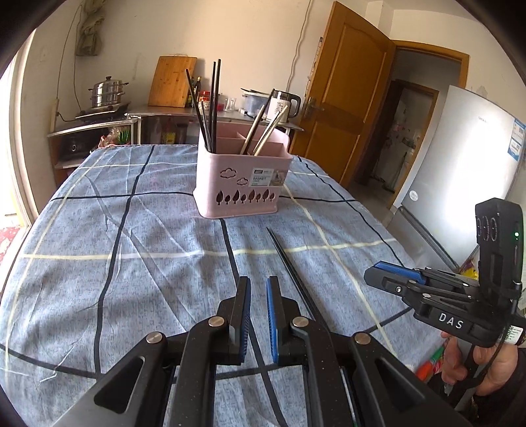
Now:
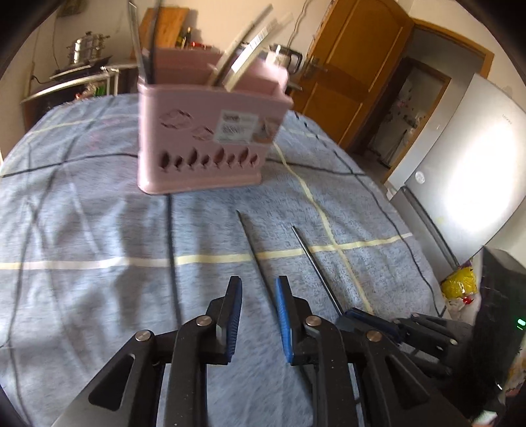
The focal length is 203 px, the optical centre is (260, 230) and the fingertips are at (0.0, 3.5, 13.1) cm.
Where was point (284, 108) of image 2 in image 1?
[288, 164]
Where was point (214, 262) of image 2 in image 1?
[255, 253]
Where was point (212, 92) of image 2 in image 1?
[247, 157]
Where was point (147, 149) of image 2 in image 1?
[210, 191]
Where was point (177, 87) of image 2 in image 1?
[228, 155]
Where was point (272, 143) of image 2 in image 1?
[283, 185]
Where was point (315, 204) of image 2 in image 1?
[314, 222]
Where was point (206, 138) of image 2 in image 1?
[244, 184]
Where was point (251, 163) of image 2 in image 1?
[270, 199]
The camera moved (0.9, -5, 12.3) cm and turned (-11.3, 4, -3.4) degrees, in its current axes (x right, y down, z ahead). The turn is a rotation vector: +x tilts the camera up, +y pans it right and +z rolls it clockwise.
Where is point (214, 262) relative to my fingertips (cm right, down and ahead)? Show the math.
Same point in image 1: (255, 253)
Lens distortion: small
With the camera's turn undone = (255, 253) rotated by (11.3, -4, 3.4) degrees = (241, 212)
Disparity in y = 212 - 262 = -50 px
Pixels from centre = 212 - 230 = -18 px
Depth = (focal length * move down - pixels from centre * move ahead) / disparity = (203 * (-5) - (-18) * 12.3) / (-50) = (-1015 - (-221.4)) / (-50) = -793.6 / (-50) = 15.9 cm
Right of the camera: about -3.7 cm
Down from the camera: about 2.7 cm
Offset = (right, down, depth) - fingertips = (-3.7, 2.7, 15.9) - (0.0, 3.5, 13.1) = (-3.7, -0.8, 2.8) cm
Between the fingers? no
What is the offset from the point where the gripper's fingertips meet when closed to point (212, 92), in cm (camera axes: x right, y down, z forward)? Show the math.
Same point in image 1: (247, 157)
Lens distortion: too large to triangulate
Depth: about 13.0 cm
Right of the camera: about -3.8 cm
Down from the camera: about -10.9 cm
Offset = (right, down, depth) - fingertips = (-3.8, -10.9, 13.0) - (0.0, 3.5, 13.1) = (-3.8, -14.4, -0.1) cm
Between the fingers? no
